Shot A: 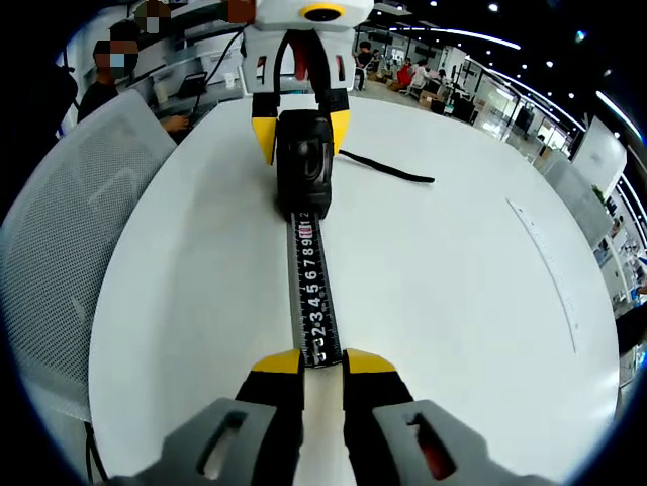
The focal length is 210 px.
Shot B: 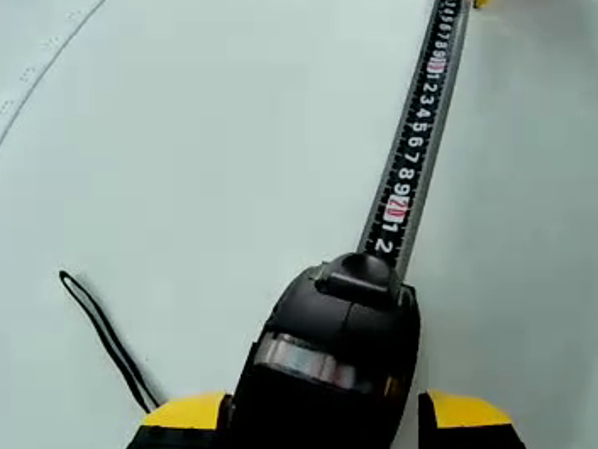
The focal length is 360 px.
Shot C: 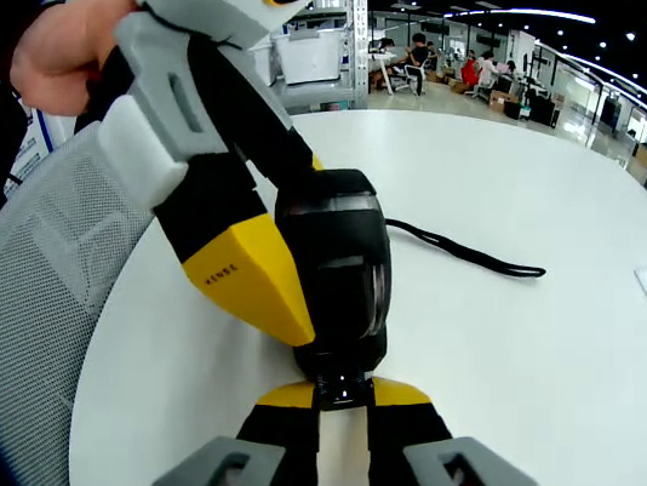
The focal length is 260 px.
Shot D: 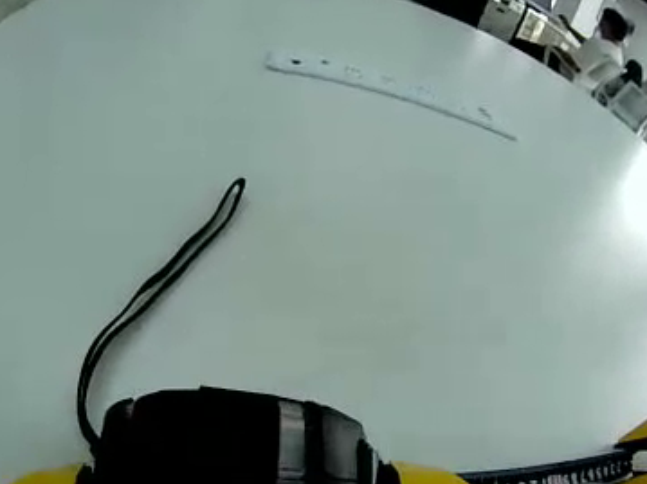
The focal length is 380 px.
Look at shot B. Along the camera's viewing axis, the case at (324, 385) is 7.6 cm out.
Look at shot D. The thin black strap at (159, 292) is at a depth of 18.1 cm.
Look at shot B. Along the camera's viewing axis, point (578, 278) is 14.7 cm out.
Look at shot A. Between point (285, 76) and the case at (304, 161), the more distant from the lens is point (285, 76).
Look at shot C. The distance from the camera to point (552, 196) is 23.0 cm.
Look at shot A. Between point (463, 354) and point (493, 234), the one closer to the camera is point (463, 354).
